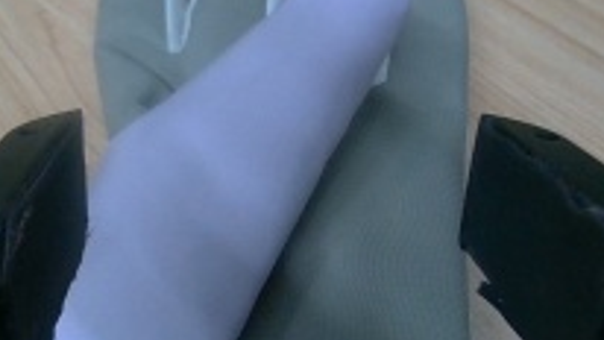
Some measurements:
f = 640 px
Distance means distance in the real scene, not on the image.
**Question:** Judging from the image, how far is the spot at column 341, row 80 from the spot at column 450, row 309?
**Answer:** approximately 2.8 inches

**Question:** Judging from the image, how far is the spot at column 101, row 68 from the spot at column 121, row 24?
**Answer:** approximately 0.7 inches

**Question:** Judging from the image, how far is the spot at column 573, row 1 from the spot at column 543, row 74?
**Answer:** approximately 1.3 inches

**Question:** Give me the range from the camera to the spot at column 464, row 39.
**Answer:** approximately 8.3 inches

**Question:** Which sits further from the lens, the spot at column 543, row 74 or the spot at column 450, row 309?
**Answer:** the spot at column 543, row 74

**Question:** Please tell me whether the spot at column 341, row 80 or the spot at column 573, row 1 is farther from the camera.
**Answer:** the spot at column 573, row 1

**Question:** Please report the distance between the lens and the spot at column 121, row 24.
**Answer:** approximately 8.1 inches

**Question:** In this picture, how far from the camera is the spot at column 101, row 68?
**Answer:** approximately 8.0 inches

